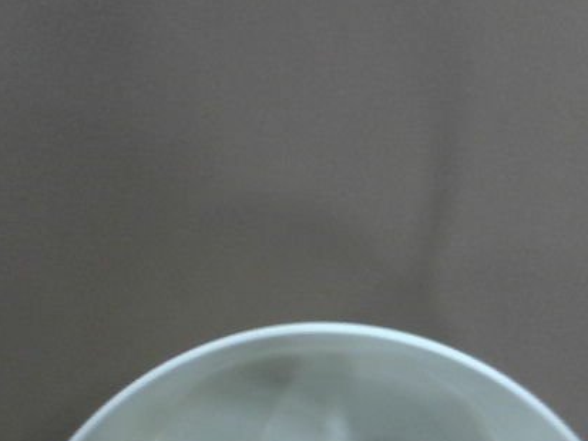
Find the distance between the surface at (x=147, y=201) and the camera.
About 7 inches

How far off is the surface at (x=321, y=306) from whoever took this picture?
About 7 inches

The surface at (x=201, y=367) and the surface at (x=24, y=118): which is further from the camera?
The surface at (x=24, y=118)

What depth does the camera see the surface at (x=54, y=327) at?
About 7 inches

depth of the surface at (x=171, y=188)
About 7 inches

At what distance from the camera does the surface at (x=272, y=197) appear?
About 7 inches

